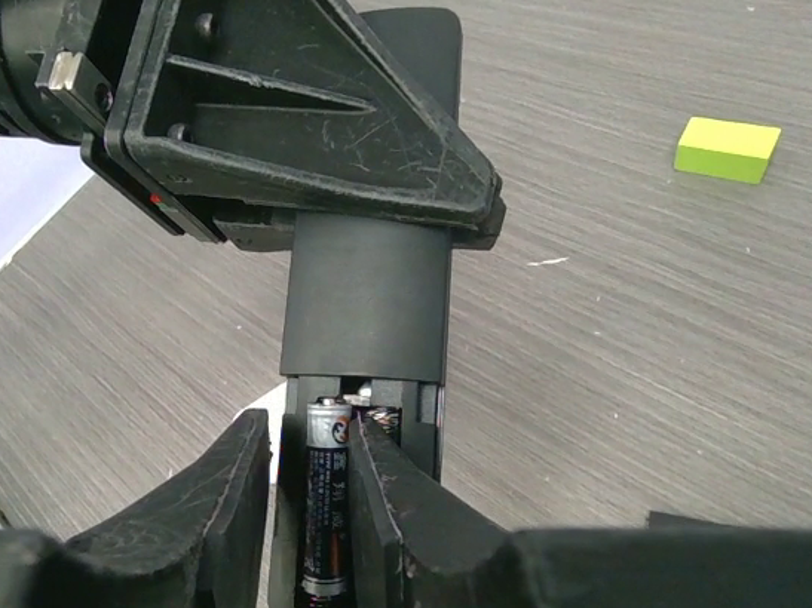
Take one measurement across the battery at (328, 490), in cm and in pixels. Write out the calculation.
True size: about 4.5 cm
Endpoints: (324, 606), (332, 398)
Apparent size = sqrt((332 - 324)^2 + (606 - 398)^2) = 208 px
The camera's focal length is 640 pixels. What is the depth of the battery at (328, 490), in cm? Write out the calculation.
Distance from the camera = focal length * true size / apparent size = 640 * 4.5 / 208 = 13.8 cm
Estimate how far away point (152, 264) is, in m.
0.55
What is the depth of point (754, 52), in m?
0.45
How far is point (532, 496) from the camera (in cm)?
35.3
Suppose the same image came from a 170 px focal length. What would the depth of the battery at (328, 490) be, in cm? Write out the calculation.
Distance from the camera = focal length * true size / apparent size = 170 * 4.5 / 208 = 3.7 cm
